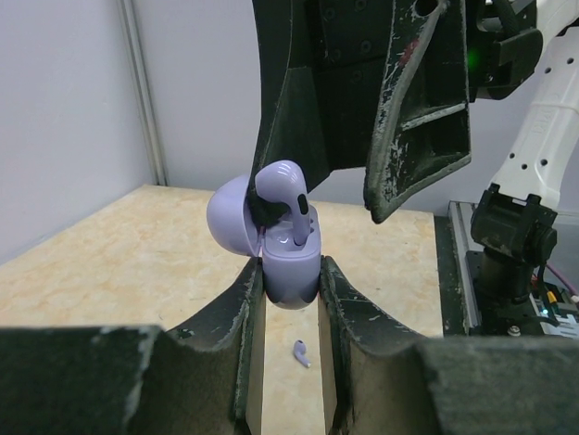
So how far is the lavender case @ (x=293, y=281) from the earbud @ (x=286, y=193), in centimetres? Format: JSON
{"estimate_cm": 2.9}

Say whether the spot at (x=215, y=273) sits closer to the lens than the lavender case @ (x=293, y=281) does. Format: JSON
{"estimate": false}

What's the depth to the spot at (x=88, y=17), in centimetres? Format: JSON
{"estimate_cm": 71.8}

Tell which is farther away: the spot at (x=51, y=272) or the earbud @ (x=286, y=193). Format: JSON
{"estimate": "spot at (x=51, y=272)"}

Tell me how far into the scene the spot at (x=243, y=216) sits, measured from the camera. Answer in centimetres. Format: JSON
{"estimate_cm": 11.6}

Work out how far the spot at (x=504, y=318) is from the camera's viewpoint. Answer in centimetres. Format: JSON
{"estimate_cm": 44.8}

